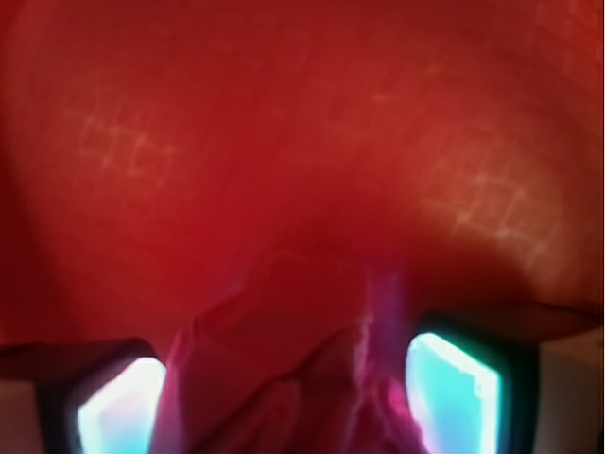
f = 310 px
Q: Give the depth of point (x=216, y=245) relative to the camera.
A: About 7.5 centimeters.
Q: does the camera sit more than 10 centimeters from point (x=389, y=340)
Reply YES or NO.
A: NO.
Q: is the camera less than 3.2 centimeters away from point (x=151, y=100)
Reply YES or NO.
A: NO.
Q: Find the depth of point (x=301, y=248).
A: About 7.1 centimeters.
